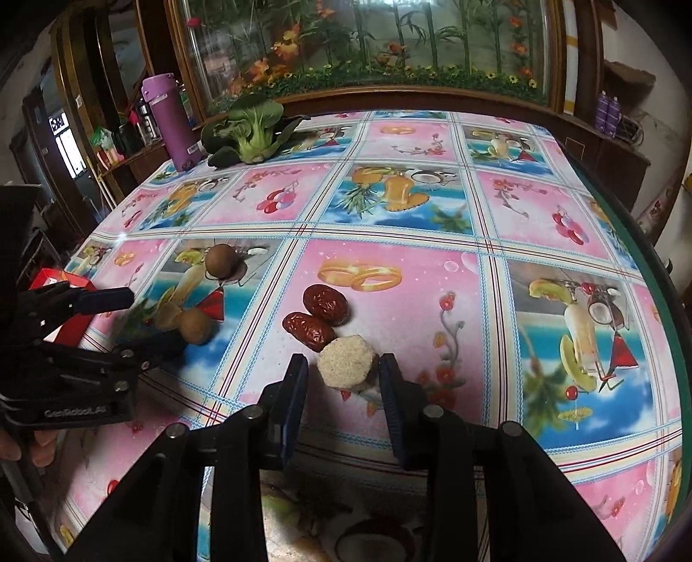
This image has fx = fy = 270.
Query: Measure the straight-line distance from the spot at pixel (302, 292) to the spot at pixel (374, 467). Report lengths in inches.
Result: 4.2 in
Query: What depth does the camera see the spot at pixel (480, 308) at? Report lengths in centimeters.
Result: 13.6 cm
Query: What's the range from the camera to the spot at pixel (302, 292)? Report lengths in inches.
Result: 6.4 in
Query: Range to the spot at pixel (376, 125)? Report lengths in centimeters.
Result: 34.4 cm
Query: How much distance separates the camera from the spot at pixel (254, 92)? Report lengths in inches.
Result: 37.5 in
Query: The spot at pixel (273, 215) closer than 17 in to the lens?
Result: Yes
